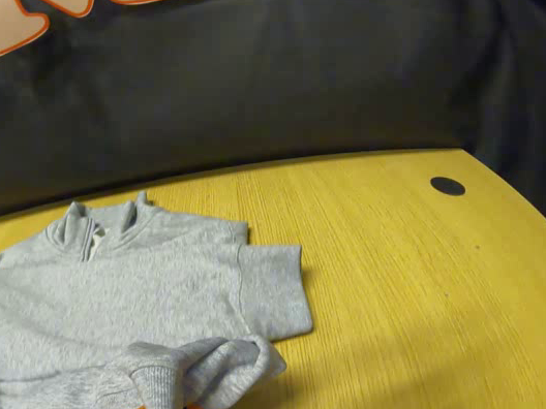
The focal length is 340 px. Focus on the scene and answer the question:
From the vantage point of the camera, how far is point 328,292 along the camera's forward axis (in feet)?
0.96

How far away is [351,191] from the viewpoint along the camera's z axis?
1.477 feet

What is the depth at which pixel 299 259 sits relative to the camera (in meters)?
0.28

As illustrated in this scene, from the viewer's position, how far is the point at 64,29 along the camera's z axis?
34.6 cm

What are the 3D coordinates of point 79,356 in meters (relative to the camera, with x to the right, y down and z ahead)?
(-0.144, 0.131, 0.194)

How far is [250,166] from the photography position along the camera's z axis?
531 mm

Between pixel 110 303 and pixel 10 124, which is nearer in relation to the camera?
pixel 110 303

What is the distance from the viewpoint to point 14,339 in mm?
195

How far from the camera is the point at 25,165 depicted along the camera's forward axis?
0.43 m

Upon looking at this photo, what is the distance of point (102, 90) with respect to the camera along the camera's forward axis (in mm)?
411

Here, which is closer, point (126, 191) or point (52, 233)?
point (52, 233)

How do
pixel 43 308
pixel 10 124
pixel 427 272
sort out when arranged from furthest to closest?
pixel 10 124
pixel 427 272
pixel 43 308

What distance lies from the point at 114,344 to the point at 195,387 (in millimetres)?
135

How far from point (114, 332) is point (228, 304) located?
0.330 feet

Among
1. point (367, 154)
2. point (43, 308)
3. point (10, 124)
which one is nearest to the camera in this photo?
point (43, 308)

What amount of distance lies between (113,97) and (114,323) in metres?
0.36

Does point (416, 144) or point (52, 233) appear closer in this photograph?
point (52, 233)

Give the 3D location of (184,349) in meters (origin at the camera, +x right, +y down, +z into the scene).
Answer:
(-0.037, 0.073, 0.130)

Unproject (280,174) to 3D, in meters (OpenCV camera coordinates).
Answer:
(0.013, -0.052, 0.503)

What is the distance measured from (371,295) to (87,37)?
50.3cm

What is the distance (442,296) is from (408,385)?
0.358 ft

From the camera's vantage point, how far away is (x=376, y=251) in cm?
34.1

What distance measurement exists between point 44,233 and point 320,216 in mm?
358
